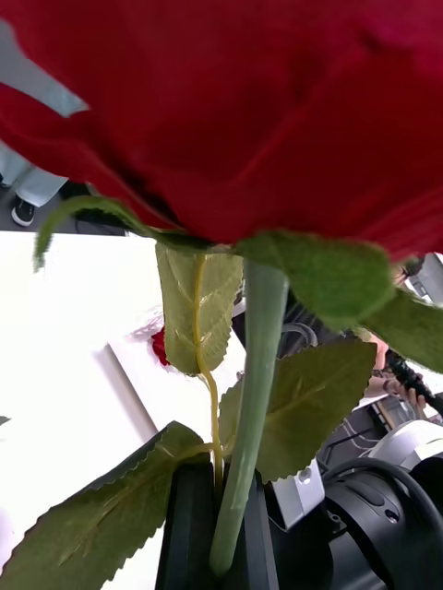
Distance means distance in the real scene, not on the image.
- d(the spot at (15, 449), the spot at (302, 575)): 382 mm
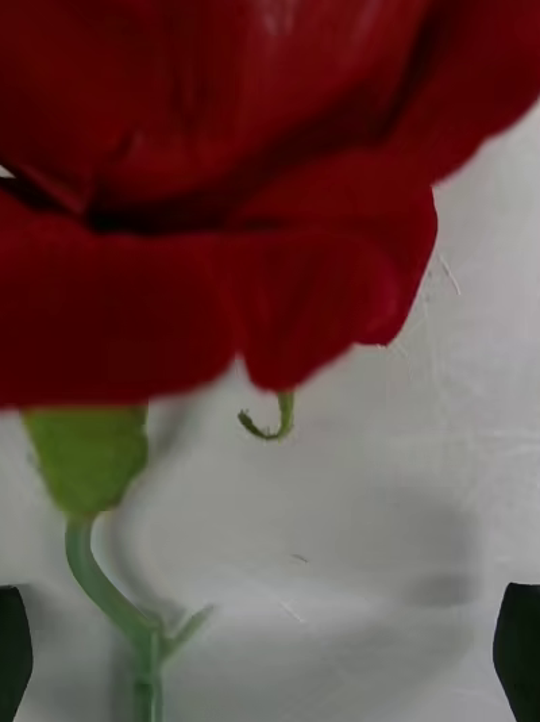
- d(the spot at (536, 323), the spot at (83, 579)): 98 mm
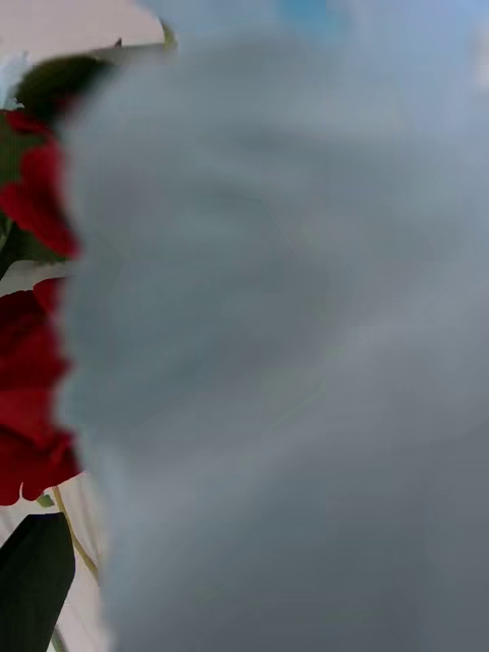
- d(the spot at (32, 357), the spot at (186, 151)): 93 mm
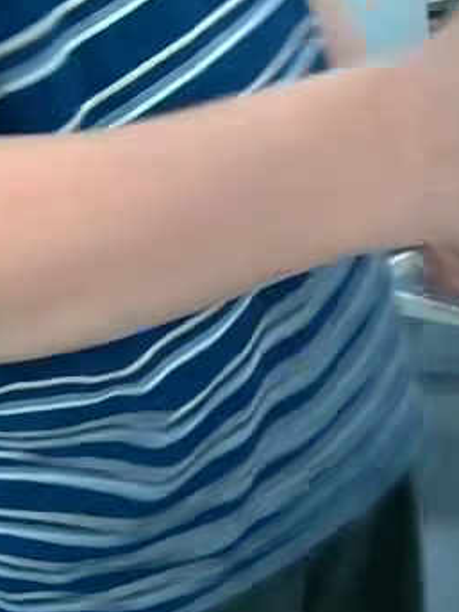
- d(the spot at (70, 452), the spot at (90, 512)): 42 mm
